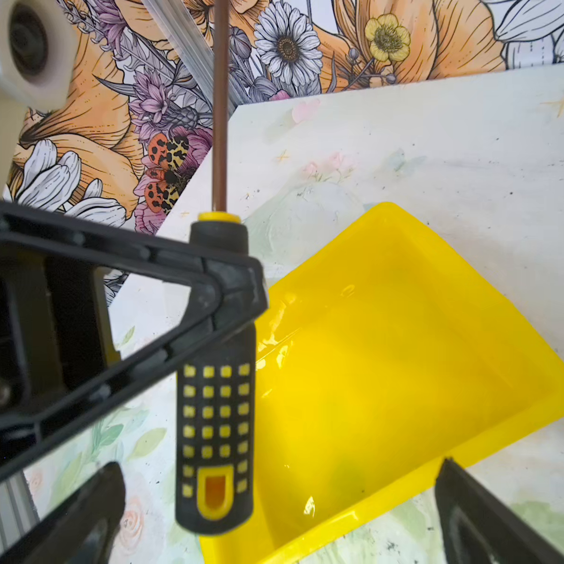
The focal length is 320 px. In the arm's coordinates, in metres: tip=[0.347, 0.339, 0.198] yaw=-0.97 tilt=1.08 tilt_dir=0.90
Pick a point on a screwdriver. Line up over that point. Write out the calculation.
Screwdriver: at (215, 430)
Going straight down, the gripper lands at: (390, 485)
Gap right in the picture ~ -0.011 m
Gap up in the picture ~ 0.009 m
Picture right, in the arm's axes = (cos(yaw), sin(yaw)) = (cos(-0.97), sin(-0.97)) = (0.565, -0.825)
Picture up, in the arm's axes = (-sin(yaw), cos(yaw)) = (0.825, 0.565)
Move = gap right * picture right + gap up * picture up = -0.011 * (0.565, -0.825) + 0.009 * (0.825, 0.565) = (0.001, 0.014) m
New position = tip + move = (0.347, 0.339) + (0.001, 0.014) = (0.348, 0.353) m
Length of the move = sqrt(0.001**2 + 0.014**2) = 0.014 m
Lined up before the move (within 0.02 m)? 0.014 < 0.02, so yes
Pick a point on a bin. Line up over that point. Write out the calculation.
Bin: at (397, 366)
Going straight down, the gripper lands at: (390, 485)
Gap right in the picture ~ 0.009 m
Gap up in the picture ~ 0.084 m
Picture right, in the arm's axes = (cos(yaw), sin(yaw)) = (cos(-0.97), sin(-0.97)) = (0.565, -0.825)
Picture up, in the arm's axes = (-sin(yaw), cos(yaw)) = (0.825, 0.565)
Move = gap right * picture right + gap up * picture up = 0.009 * (0.565, -0.825) + 0.084 * (0.825, 0.565) = (0.074, 0.040) m
New position = tip + move = (0.347, 0.339) + (0.074, 0.040) = (0.421, 0.379) m
Length of the move = sqrt(0.074**2 + 0.040**2) = 0.084 m
Lined up before the move (within 0.02 m)? 0.084 >= 0.02, so no
